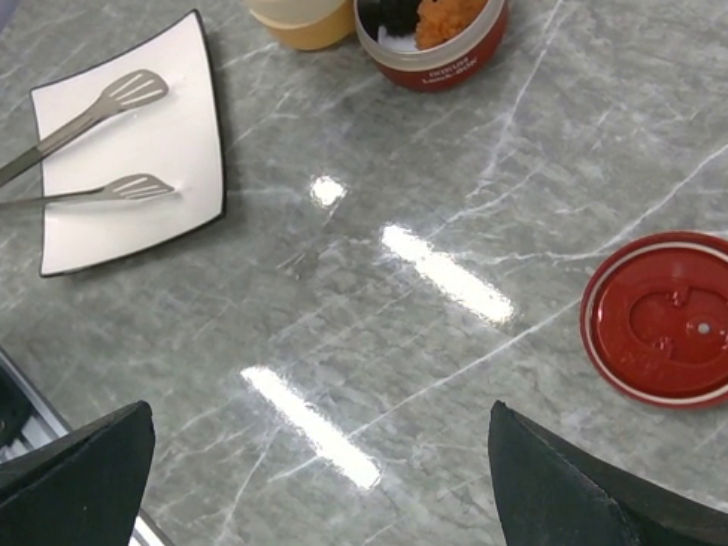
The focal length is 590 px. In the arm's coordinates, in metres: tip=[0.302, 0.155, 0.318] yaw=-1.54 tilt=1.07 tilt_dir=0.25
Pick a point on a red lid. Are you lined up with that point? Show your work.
Red lid: pixel (682, 319)
Spot straight below the gripper: (486, 429)
Error right in the picture ≈ 0.133 m
Error up in the picture ≈ 0.072 m
Picture right, in the arm's axes = (cos(yaw), sin(yaw)) = (cos(-1.54), sin(-1.54)) = (0.031, -1.000)
Picture up, in the arm's axes = (-sin(yaw), cos(yaw)) = (1.000, 0.031)
Move = error right × picture right + error up × picture up = 0.133 × (0.031, -1.000) + 0.072 × (1.000, 0.031) = (0.076, -0.131) m
Goal = tip + move = (0.302, 0.155) + (0.076, -0.131) = (0.378, 0.024) m
Length of the move = √(0.076² + (-0.131)²) = 0.151 m
Lined up (within 0.02 m)? 0.151 ≥ 0.02, so no
